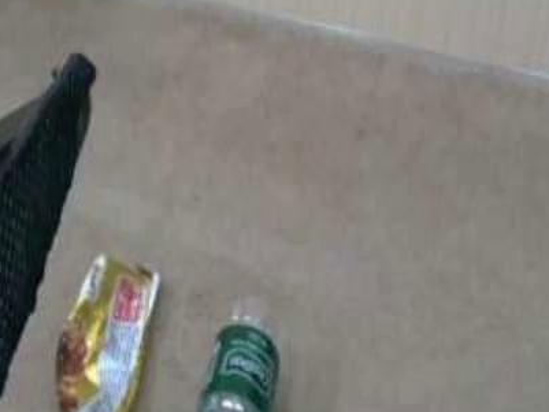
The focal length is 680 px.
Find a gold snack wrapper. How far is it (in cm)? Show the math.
Location: (104, 336)
Endpoints: (56, 372), (138, 389)
Size in the image = sqrt((138 - 56)**2 + (389 - 372)**2) = 84 px
Actual size ~ 7.0 cm
Depth = focal length * actual size / size in the image = 680 * 7.0 / 84 = 56.7 cm
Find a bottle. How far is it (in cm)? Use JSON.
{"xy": [237, 397], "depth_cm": 52.2}
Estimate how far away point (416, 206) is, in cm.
81.4
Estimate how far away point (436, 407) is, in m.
0.608
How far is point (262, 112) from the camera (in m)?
0.926
